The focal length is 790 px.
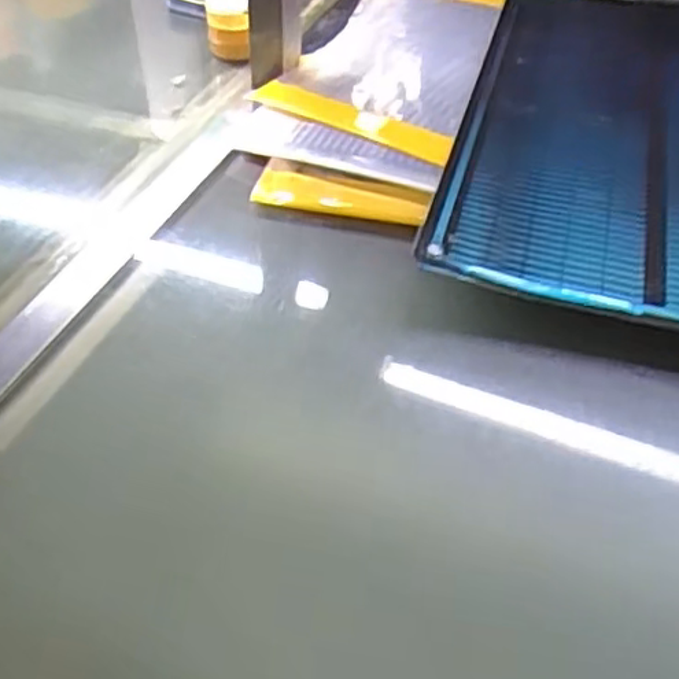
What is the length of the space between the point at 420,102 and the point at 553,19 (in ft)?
0.599

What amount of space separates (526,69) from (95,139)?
1.050ft

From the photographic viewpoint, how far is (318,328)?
806 millimetres

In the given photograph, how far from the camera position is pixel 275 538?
787mm

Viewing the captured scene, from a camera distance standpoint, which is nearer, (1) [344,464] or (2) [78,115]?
(2) [78,115]

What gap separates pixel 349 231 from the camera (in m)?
0.484

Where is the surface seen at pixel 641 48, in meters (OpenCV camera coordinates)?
(0.221, -0.218, 0.623)

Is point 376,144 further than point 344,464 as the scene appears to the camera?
No

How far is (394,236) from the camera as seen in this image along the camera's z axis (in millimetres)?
482

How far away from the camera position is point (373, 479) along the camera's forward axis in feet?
2.490

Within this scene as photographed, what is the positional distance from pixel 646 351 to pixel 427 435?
0.340 meters

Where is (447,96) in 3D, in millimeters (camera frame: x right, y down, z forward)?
(73, -172, 568)

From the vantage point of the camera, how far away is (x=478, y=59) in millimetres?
608

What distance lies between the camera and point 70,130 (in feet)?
1.842

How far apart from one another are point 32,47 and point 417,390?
552 mm

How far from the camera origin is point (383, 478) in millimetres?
754

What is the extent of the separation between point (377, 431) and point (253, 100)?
1.116 feet

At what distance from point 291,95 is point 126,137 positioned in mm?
122

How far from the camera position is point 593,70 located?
58.4 centimetres

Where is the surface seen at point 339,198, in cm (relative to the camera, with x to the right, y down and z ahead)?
(-0.2, -8.9, 49.9)
